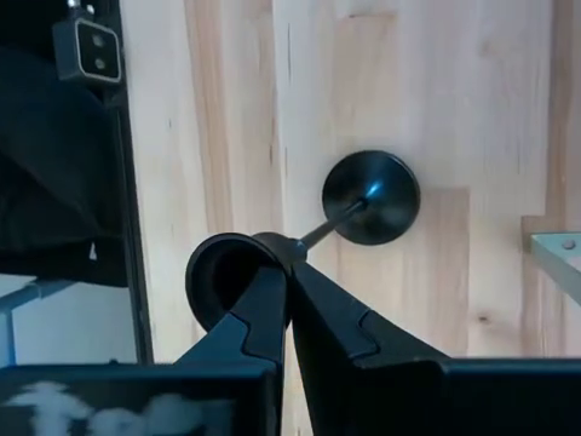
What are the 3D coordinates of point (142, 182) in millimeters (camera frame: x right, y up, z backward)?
(-137, 33, -353)

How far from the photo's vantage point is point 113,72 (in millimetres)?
322

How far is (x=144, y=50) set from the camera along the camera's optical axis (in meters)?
0.333

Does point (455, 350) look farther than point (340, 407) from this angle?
Yes

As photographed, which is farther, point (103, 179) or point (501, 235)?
point (103, 179)

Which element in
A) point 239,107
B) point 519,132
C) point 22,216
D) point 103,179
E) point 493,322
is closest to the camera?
point 519,132

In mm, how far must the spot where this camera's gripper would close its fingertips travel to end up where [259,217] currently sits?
217

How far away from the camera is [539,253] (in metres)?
0.264

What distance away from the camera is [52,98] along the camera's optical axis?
462 mm

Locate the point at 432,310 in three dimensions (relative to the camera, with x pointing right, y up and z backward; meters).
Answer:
(0.102, -0.067, -0.295)

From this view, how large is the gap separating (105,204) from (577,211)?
1.394ft

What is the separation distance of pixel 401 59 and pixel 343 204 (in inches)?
4.20

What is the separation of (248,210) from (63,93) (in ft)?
1.031

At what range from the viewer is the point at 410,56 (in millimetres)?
275

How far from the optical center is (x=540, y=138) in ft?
0.857

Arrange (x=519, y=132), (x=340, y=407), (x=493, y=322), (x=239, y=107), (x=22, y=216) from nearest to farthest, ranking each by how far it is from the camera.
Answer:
(x=340, y=407) → (x=519, y=132) → (x=493, y=322) → (x=239, y=107) → (x=22, y=216)

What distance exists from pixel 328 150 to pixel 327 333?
0.240 m

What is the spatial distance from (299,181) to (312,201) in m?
0.019

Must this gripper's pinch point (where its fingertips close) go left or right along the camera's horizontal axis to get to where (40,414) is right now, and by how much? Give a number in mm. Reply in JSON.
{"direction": "left", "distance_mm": 23}

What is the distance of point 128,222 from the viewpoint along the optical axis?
0.360 m

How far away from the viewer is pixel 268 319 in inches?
2.83

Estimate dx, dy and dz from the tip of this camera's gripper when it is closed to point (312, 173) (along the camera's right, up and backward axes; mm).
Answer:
(15, 52, -197)

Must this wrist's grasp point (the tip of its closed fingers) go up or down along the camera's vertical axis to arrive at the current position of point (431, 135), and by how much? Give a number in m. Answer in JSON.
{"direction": "up", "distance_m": 0.075}

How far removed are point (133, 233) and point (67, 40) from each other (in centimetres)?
17.0

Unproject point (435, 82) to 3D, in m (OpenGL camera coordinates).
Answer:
(0.097, 0.091, -0.274)

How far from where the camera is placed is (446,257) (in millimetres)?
287

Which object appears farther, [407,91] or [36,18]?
[36,18]
